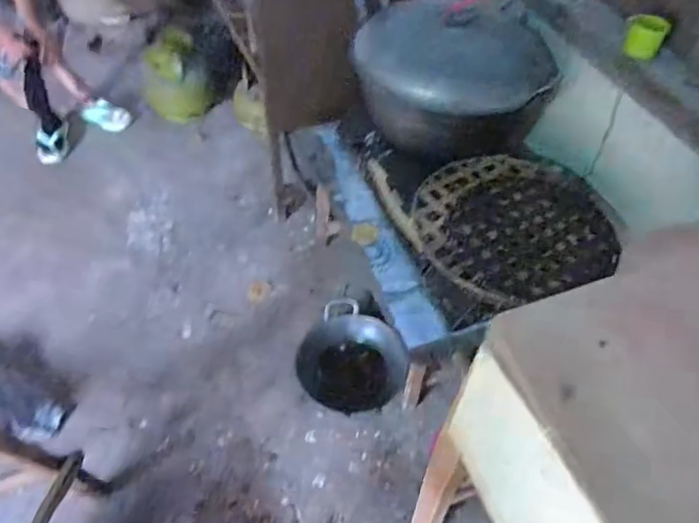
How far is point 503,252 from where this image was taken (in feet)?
3.730

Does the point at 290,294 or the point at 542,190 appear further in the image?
the point at 290,294

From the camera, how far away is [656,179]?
1.181m

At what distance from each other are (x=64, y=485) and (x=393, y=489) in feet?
2.427

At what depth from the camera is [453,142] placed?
1.237 meters

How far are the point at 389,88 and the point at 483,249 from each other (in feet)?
1.332

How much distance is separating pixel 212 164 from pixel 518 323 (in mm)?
1912

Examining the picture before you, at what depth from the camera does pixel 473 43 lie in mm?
1169

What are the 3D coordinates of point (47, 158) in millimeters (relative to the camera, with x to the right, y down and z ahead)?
(-1169, -404, 2271)

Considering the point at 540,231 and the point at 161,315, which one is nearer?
the point at 540,231

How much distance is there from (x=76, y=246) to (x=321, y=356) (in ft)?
3.205

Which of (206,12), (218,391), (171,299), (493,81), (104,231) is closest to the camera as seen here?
(493,81)

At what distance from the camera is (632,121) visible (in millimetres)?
1218

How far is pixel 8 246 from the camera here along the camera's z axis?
1.927 m

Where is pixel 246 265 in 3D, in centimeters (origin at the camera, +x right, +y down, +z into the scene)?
(-33.6, 1.3, 186.7)

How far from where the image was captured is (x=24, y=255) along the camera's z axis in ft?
6.329

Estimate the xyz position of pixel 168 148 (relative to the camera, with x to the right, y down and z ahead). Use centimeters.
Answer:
(-76.9, -48.7, 244.9)

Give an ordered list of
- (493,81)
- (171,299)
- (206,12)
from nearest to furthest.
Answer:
(493,81), (171,299), (206,12)

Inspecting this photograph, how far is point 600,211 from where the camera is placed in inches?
46.77

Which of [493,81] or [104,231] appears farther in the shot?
[104,231]

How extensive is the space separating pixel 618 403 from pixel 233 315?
1355 millimetres

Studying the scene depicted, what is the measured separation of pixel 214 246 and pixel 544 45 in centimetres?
121.9

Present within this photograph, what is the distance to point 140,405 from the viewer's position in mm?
1565
